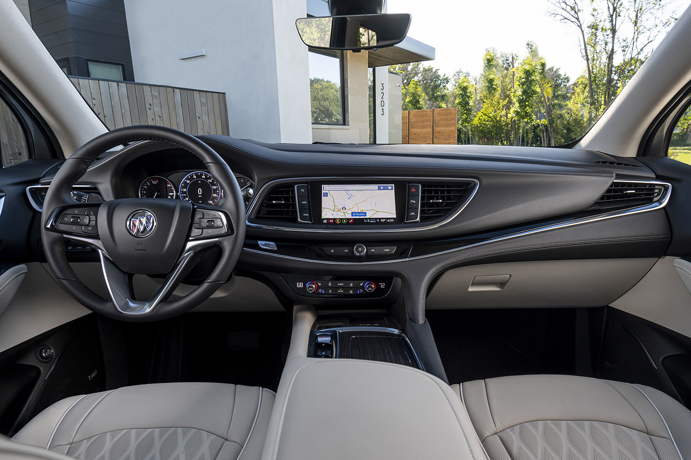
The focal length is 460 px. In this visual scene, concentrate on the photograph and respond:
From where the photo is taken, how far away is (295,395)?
0.88 metres

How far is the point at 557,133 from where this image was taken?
2405 mm

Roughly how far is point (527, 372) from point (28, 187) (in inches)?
95.1

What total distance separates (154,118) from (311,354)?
580 centimetres

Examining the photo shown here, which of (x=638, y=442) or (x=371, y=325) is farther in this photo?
(x=371, y=325)

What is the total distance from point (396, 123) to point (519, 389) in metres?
2.51

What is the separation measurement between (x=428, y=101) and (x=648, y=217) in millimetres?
2227

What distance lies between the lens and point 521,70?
2.59 m

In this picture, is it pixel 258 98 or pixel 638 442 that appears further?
pixel 258 98

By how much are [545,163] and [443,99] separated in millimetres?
1640

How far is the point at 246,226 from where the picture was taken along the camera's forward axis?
5.82ft

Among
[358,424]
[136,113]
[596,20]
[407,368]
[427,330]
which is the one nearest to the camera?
[358,424]

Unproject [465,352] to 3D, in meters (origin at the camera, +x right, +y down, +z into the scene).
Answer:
(0.64, 0.65, 2.40)

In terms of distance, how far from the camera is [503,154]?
81.3 inches

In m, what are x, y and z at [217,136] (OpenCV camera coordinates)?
(-0.51, -0.37, 1.86)

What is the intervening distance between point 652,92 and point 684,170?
348 millimetres

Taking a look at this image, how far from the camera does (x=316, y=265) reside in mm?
1858

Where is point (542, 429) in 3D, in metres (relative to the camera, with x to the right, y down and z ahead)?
(0.56, 0.56, 1.26)

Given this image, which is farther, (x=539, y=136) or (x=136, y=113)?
(x=136, y=113)

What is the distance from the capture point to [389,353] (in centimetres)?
150

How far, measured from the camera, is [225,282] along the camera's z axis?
59.4 inches

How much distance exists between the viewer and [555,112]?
2384 millimetres

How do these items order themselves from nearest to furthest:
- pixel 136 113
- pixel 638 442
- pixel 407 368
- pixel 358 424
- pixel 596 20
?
pixel 358 424 < pixel 407 368 < pixel 638 442 < pixel 596 20 < pixel 136 113
